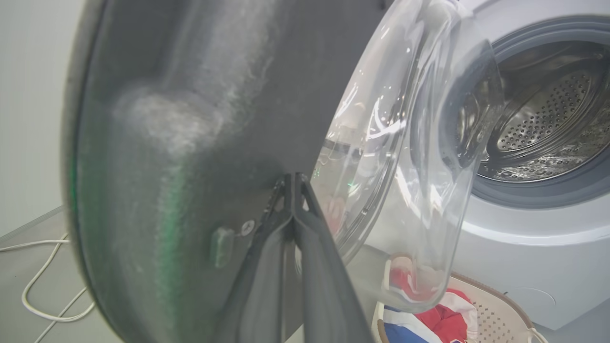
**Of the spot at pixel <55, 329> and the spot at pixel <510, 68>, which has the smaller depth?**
The spot at pixel <55, 329>.

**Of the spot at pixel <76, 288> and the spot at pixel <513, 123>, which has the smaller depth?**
The spot at pixel <76, 288>.

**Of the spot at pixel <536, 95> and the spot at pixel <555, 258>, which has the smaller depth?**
The spot at pixel <555, 258>.

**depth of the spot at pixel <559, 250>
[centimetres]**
I'd estimate 44.6 centimetres.

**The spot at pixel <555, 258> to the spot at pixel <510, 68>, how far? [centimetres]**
I get 51.1 centimetres.

